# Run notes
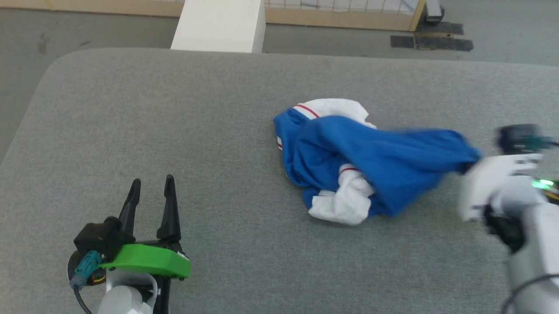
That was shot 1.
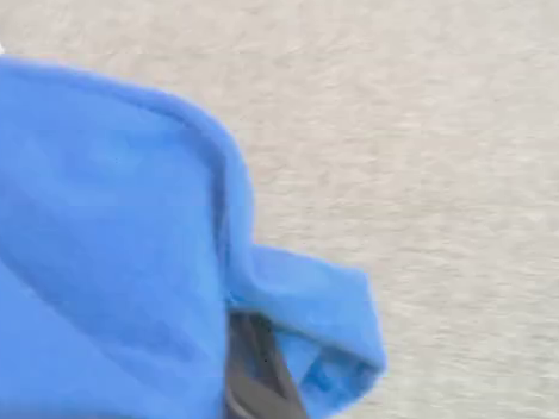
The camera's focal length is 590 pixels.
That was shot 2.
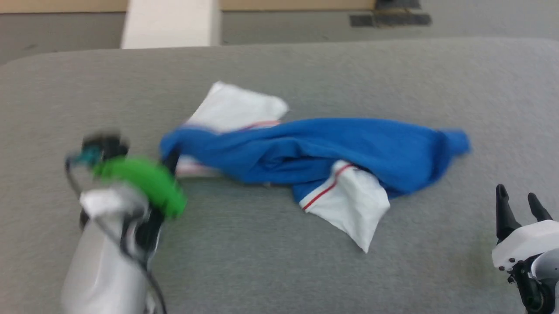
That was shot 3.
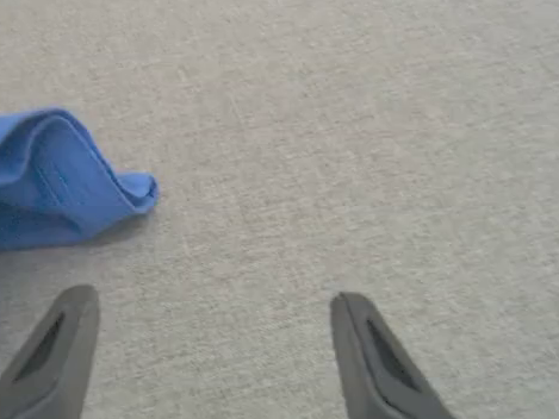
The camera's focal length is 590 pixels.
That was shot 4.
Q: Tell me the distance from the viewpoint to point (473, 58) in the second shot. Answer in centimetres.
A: Estimated at 24.7 cm.
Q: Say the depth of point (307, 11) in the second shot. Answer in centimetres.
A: Around 25.2 cm.
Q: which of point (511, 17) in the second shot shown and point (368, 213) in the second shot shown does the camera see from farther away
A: Farther: point (511, 17) in the second shot shown
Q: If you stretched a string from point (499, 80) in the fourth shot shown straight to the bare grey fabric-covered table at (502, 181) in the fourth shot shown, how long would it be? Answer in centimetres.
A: It's about 5.2 cm.
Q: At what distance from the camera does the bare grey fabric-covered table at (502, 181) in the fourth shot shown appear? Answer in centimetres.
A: Maybe 20.9 cm.
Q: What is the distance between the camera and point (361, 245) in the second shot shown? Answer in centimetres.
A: Looks like 19.4 cm.
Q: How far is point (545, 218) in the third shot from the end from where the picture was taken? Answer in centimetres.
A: I'd estimate 20.9 cm.
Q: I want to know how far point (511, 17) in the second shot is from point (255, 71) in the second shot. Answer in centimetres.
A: They're about 11.2 cm apart.
